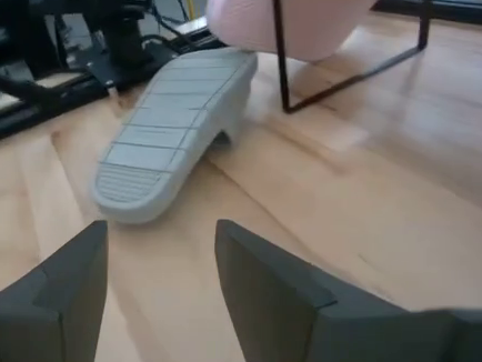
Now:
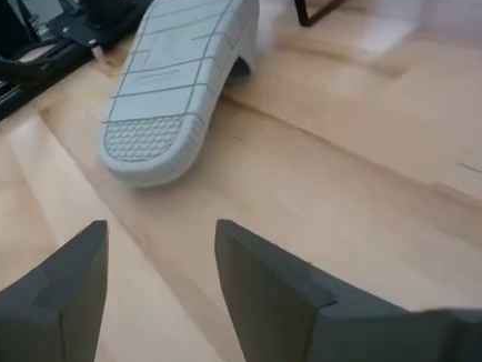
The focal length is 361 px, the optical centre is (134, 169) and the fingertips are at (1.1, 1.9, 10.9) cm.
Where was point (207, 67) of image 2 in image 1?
[191, 135]
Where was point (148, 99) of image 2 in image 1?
[139, 151]
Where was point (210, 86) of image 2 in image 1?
[190, 151]
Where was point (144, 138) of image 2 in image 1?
[129, 183]
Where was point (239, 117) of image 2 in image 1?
[212, 179]
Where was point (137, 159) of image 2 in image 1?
[119, 199]
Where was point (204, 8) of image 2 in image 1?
[203, 83]
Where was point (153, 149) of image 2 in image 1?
[134, 194]
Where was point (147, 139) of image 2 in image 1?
[130, 185]
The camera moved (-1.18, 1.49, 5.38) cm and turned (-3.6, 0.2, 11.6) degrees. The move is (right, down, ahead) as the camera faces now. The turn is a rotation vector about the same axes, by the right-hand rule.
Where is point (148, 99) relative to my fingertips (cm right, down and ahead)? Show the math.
Same point in image 1: (139, 151)
Lens distortion: small
With the camera's turn undone = (139, 151) rotated by (3.6, -0.2, -11.6) degrees = (132, 128)
Shift in y = 128 - 99 = 29 px
Pixels from centre = 128 - 169 = -41 px
Depth = (focal length · move down - pixels from centre · move ahead) / shift = (361 · 1.49 - (-41) · 5.38) / 29 = (537.89 - (-220.58)) / 29 = 758.47 / 29 = 26.2 cm
Right of the camera = (x - centre x) · depth / focal length = (148 - 134) · 26.2 / 361 = 1.0 cm
Down from the camera = (y - centre y) · depth / focal length = (99 - 169) · 26.2 / 361 = -5.1 cm
From the fingertips = (right, down, depth) - fingertips = (1.0, -5.1, 26.2) - (1.1, 1.9, 10.9) = (-0.1, -7.0, 15.3) cm
Would the fingertips close on that exact spot? no
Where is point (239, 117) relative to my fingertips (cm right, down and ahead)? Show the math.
Same point in image 1: (212, 179)
Lens distortion: small
With the camera's turn undone = (212, 179) rotated by (3.6, -0.2, -11.6) degrees = (209, 141)
Shift in x = 209 - 239 = -30 px
Pixels from centre = 209 - 134 = 75 px
Depth = (focal length · move right - pixels from centre · move ahead) / shift = (361 · (-1.18) - 75 · 5.38) / (-30) = (-425.98 - 403.5) / (-30) = -829.48 / (-30) = 27.6 cm
Right of the camera = (x - centre x) · depth / focal length = (239 - 134) · 27.6 / 361 = 8.0 cm
Down from the camera = (y - centre y) · depth / focal length = (117 - 169) · 27.6 / 361 = -4.0 cm
From the fingertips = (right, down, depth) - fingertips = (8.0, -4.0, 27.6) - (1.1, 1.9, 10.9) = (6.9, -5.9, 16.7) cm
Would the fingertips close on that exact spot? no
